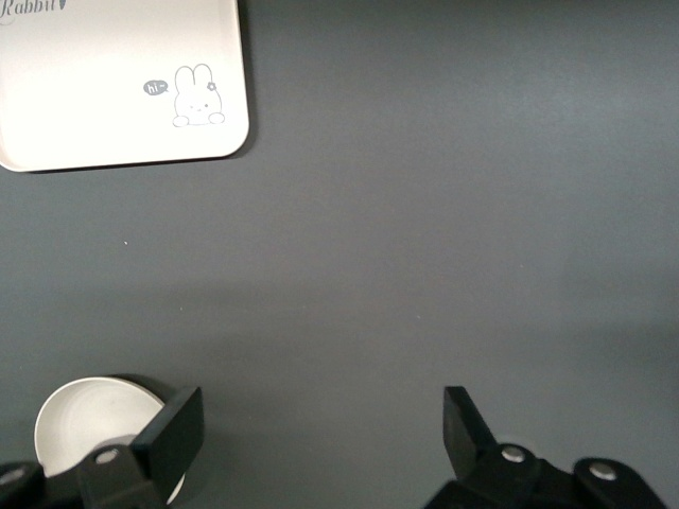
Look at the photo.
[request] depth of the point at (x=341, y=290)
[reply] 47.0 centimeters.
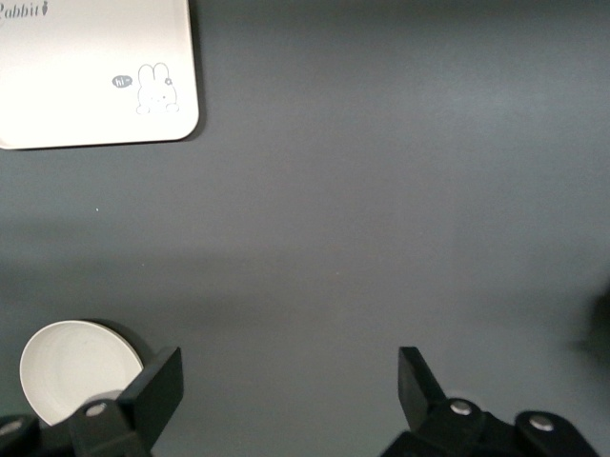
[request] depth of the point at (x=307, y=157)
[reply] 48.5 centimeters.
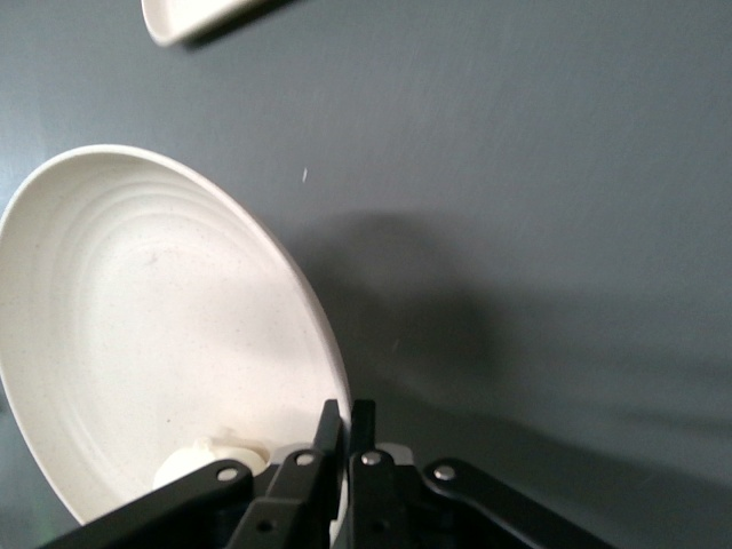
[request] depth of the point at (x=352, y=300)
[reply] 22.5 centimeters.
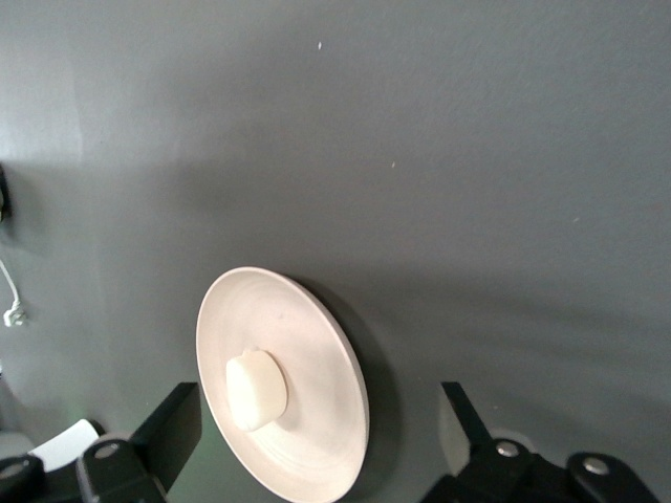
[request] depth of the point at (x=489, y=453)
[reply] 10.5 centimeters.
